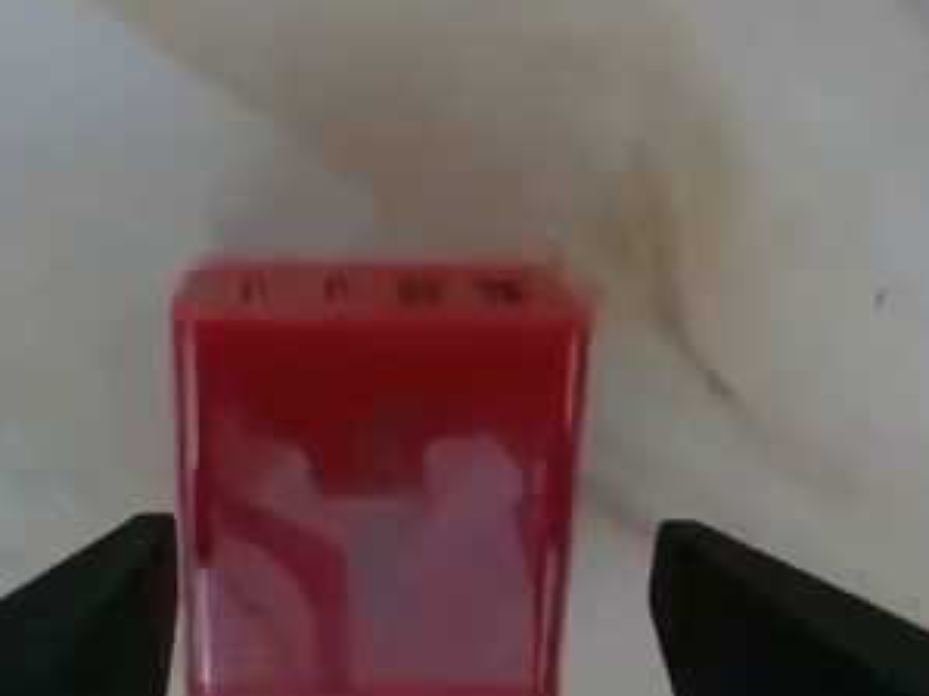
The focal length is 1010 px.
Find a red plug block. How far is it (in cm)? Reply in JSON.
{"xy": [380, 380], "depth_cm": 9.8}
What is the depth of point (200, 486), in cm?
10.2
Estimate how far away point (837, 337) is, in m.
0.126
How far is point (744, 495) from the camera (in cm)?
13.4
